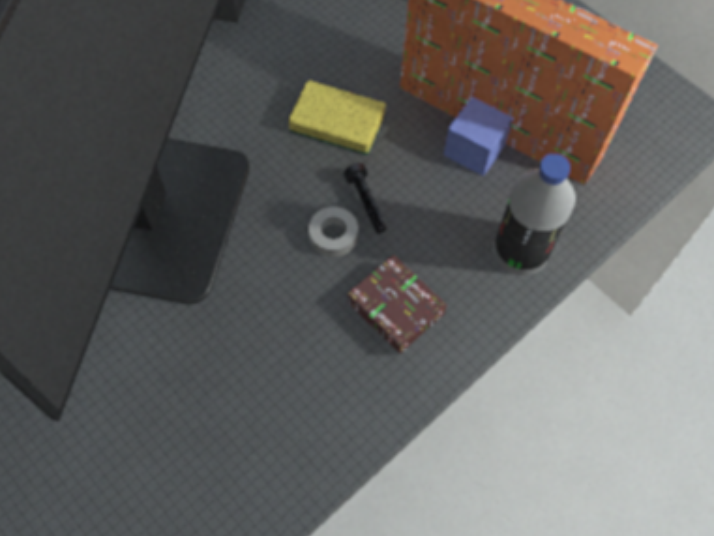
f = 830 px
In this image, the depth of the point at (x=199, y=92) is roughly 1.122 metres.
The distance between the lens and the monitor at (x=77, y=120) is 0.729 metres.
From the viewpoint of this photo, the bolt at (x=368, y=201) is 1.024 metres away.
